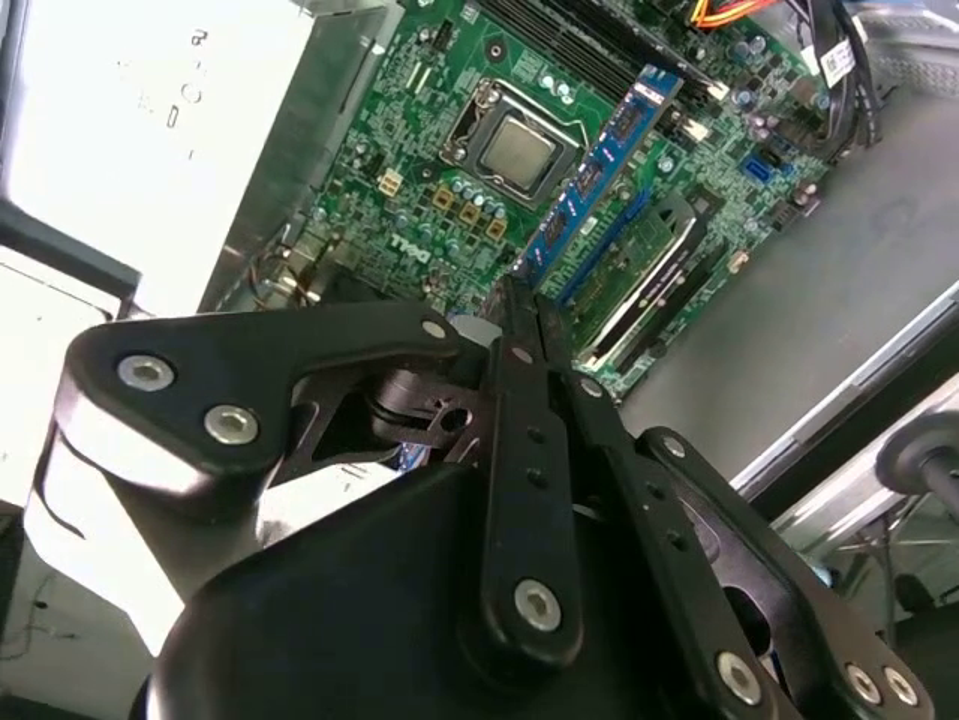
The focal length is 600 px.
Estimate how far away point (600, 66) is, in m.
0.311
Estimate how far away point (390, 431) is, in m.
0.113
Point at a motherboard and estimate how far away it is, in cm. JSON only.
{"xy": [490, 101], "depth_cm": 32.1}
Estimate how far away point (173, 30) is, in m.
0.182
